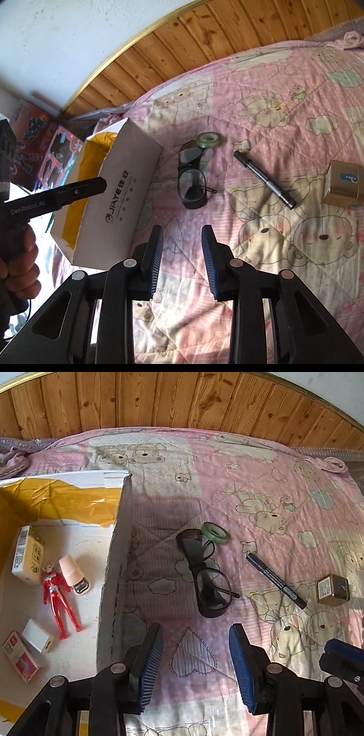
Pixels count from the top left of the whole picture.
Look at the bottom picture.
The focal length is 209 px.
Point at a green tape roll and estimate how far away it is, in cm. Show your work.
Position in the image: (216, 532)
Edges: (202, 525), (227, 540)
Size in the image = √((227 − 202)² + (540 − 525)²) = 29 px
Real size ≈ 4.7 cm
Depth = focal length × real size / size in the image = 209 × 4.7 / 29 = 33.9 cm
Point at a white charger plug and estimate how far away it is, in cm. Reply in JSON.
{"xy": [37, 635], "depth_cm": 21.2}
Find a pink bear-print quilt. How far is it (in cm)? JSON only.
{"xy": [263, 487], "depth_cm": 43.3}
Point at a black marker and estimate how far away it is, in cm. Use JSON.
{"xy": [275, 580], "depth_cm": 32.7}
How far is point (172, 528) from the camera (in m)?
0.338
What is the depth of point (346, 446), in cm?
49.5
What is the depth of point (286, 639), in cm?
30.2
